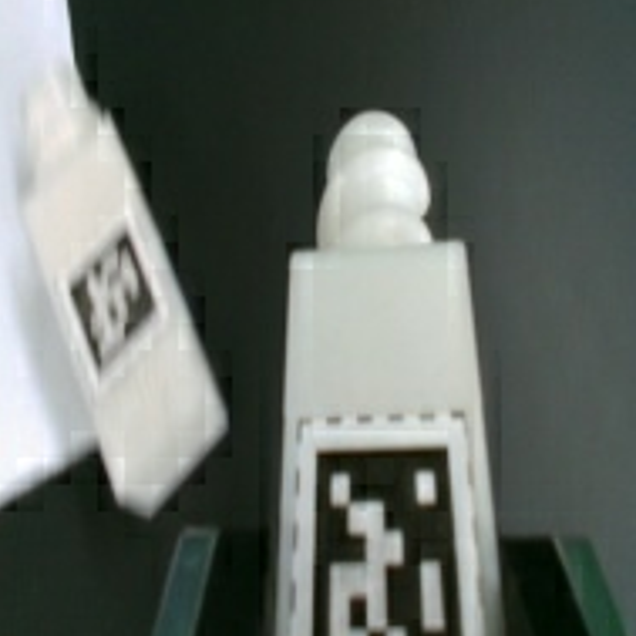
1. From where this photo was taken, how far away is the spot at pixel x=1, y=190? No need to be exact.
20cm from the camera.
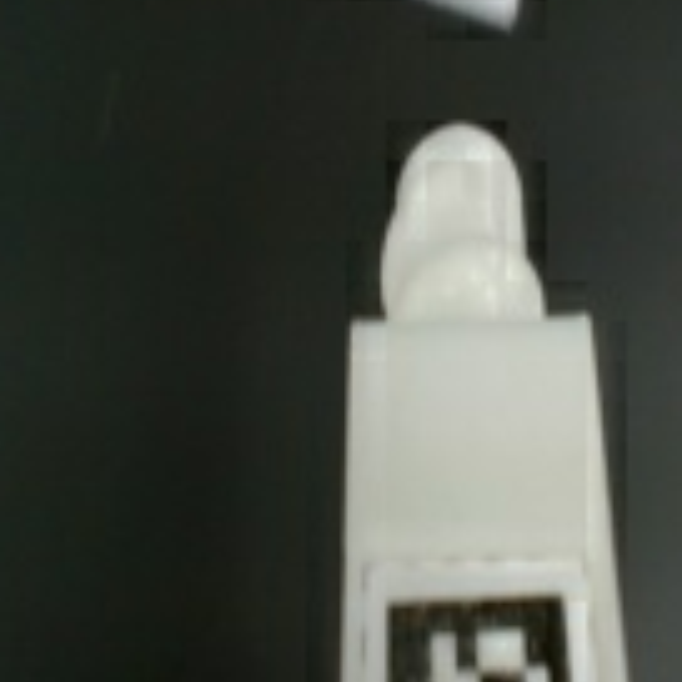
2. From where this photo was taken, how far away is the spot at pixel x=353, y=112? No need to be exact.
22cm from the camera.
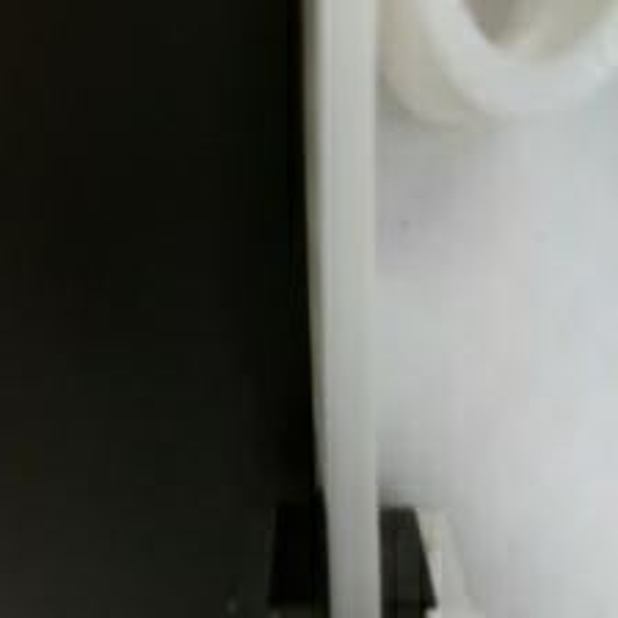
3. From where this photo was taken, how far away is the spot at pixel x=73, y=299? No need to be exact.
10cm from the camera.
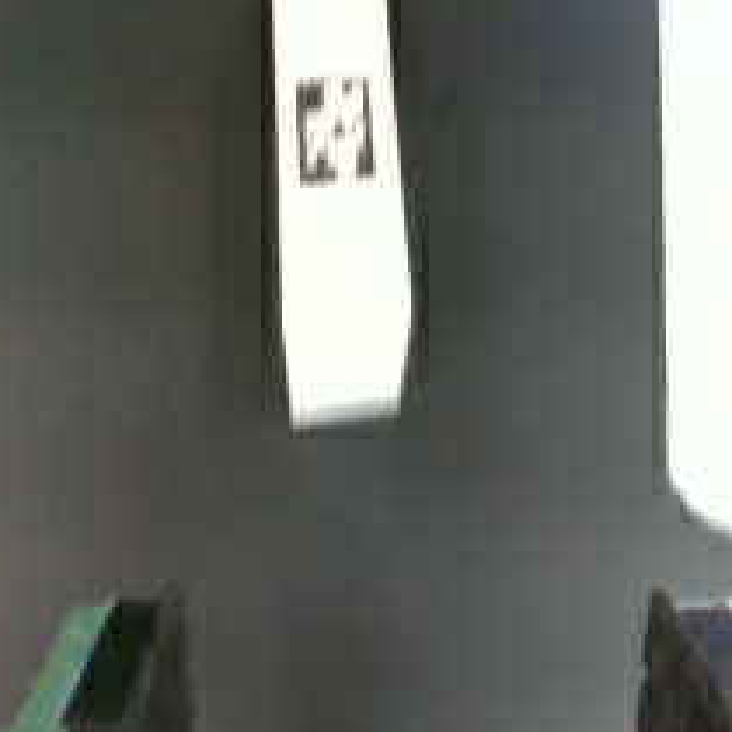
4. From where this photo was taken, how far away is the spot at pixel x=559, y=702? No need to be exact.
14cm from the camera.
